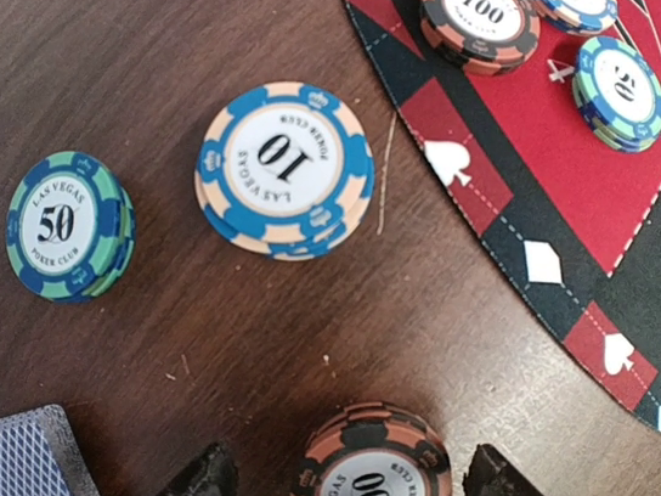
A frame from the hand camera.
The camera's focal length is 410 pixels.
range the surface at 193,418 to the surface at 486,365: 0.086 metres
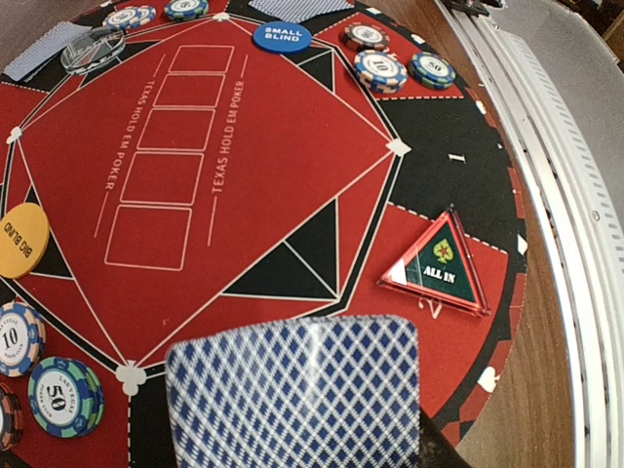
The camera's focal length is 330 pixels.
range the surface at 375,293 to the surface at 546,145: 0.227 metres
